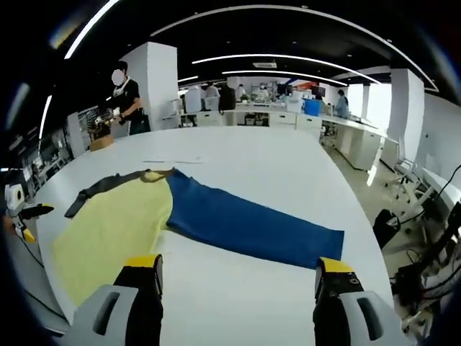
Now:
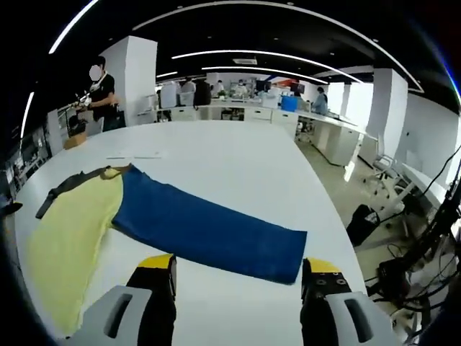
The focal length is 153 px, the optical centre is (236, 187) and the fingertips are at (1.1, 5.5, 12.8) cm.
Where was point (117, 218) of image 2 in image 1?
[172, 220]
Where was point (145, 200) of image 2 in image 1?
[198, 203]
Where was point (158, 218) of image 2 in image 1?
[215, 220]
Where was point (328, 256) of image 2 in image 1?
[355, 256]
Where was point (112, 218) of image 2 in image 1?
[167, 220]
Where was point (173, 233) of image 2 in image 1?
[232, 233]
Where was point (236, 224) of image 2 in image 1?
[285, 224]
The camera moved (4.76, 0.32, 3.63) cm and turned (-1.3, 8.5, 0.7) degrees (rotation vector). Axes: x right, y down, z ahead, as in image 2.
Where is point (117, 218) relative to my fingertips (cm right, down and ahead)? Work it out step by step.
Match in image 1: (172, 220)
Lens distortion: too large to triangulate
Depth by eye ≈ 19.5 cm
Right of the camera ≈ -19.8 cm
Down from the camera ≈ 5.3 cm
Offset = (right, down, depth) − fingertips = (-19.8, 5.3, 19.5) − (1.1, 5.5, 12.8) = (-20.9, -0.2, 6.7) cm
If I closed now, would that point be between the fingertips? no
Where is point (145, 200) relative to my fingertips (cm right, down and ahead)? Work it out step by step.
Match in image 1: (198, 203)
Lens distortion: too large to triangulate
Depth by eye ≈ 24.3 cm
Right of the camera ≈ -16.5 cm
Down from the camera ≈ 2.3 cm
Offset = (right, down, depth) − fingertips = (-16.5, 2.3, 24.3) − (1.1, 5.5, 12.8) = (-17.6, -3.2, 11.5) cm
If I closed now, would that point be between the fingertips? no
